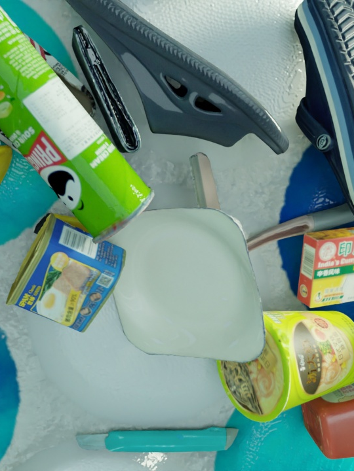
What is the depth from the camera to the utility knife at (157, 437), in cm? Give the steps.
Edges: (78, 444), (234, 438)
Actual size parallel to the image plane ~ 17.3 cm
Size in pixels = sqrt((234 - 78)**2 + (444 - 438)**2) = 156 px
Focal length ~ 600 px
Distance from the camera = focal length * actual size / size in pixels = 600 * 17.3 / 156 = 66.5 cm
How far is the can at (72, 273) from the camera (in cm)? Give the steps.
Edges: (74, 218), (36, 314)
Actual size parallel to the image plane ~ 10.1 cm
Size in pixels = sqrt((74 - 36)**2 + (314 - 218)**2) = 103 px
Distance from the camera = focal length * actual size / size in pixels = 600 * 10.1 / 103 = 58.8 cm
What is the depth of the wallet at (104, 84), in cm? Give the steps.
Edges: (73, 28), (133, 152)
Actual size parallel to the image plane ~ 13.1 cm
Size in pixels = sqrt((133 - 73)**2 + (152 - 28)**2) = 138 px
Distance from the camera = focal length * actual size / size in pixels = 600 * 13.1 / 138 = 57.0 cm
